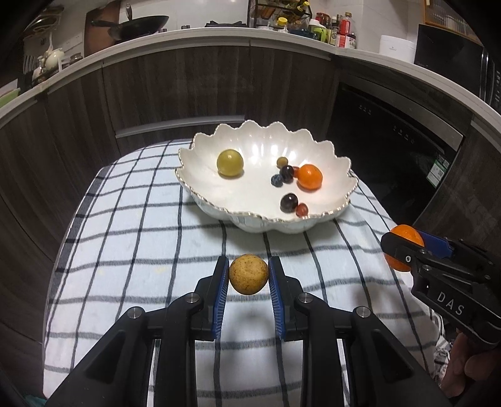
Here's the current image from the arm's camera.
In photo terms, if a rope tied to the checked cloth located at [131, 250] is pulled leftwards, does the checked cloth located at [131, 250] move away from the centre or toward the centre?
away from the centre
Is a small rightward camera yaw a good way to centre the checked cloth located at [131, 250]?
no
